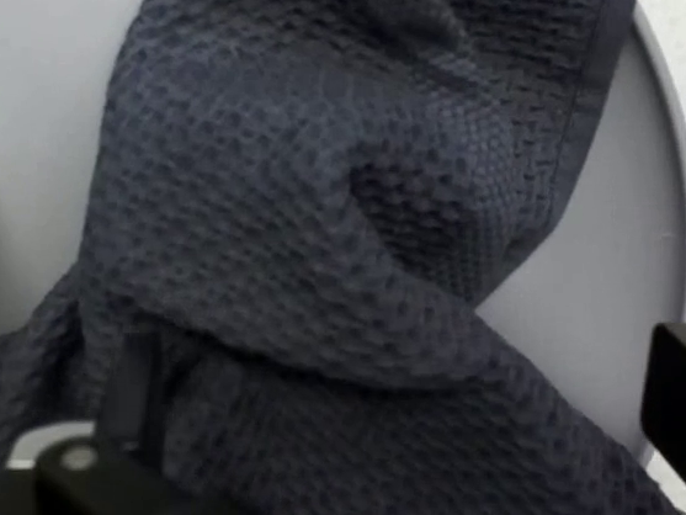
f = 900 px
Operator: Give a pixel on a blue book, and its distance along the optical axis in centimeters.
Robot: can't see any blue book
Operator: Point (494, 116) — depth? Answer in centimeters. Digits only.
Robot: 21.6
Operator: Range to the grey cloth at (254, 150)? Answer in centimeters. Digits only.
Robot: 18.3
